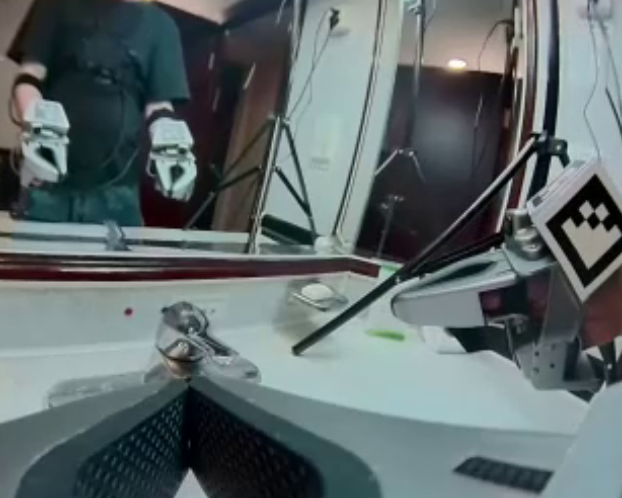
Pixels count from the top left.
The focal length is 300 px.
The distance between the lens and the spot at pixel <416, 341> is 710 millimetres.
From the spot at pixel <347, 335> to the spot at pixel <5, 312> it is 580 millimetres.
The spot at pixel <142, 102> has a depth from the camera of 742 millimetres.
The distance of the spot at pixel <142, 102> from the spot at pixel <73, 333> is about 747 millimetres.
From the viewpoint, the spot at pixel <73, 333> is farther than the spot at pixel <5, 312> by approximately 71 millimetres.
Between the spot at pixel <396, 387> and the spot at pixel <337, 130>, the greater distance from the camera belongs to the spot at pixel <337, 130>.
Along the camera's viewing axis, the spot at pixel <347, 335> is 633 millimetres out.
